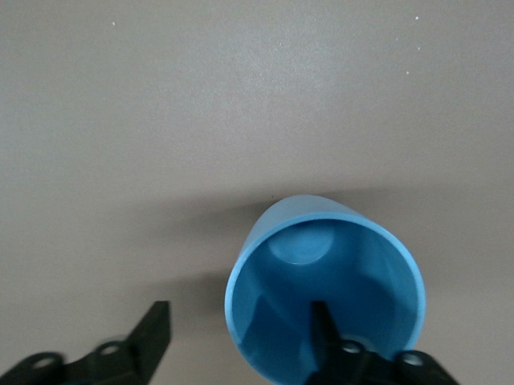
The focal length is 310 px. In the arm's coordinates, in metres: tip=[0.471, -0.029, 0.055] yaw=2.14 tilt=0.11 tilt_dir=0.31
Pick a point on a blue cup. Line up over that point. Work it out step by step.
Blue cup: at (311, 249)
Where the gripper would land: (239, 313)
Gap right in the picture ≈ 0.045 m
Gap up in the picture ≈ 0.014 m
Picture right, in the arm's axes = (cos(yaw), sin(yaw)) = (cos(2.14), sin(2.14)) = (-0.539, 0.842)
Picture up, in the arm's axes = (-sin(yaw), cos(yaw)) = (-0.842, -0.539)
Move = gap right × picture right + gap up × picture up = 0.045 × (-0.539, 0.842) + 0.014 × (-0.842, -0.539) = (-0.036, 0.030) m
Target = tip + move = (0.471, -0.029) + (-0.036, 0.030) = (0.435, 0.001) m
Length of the move = √((-0.036)² + 0.030²) = 0.047 m
Lined up to begin with (within 0.02 m)? 0.047 ≥ 0.02, so no
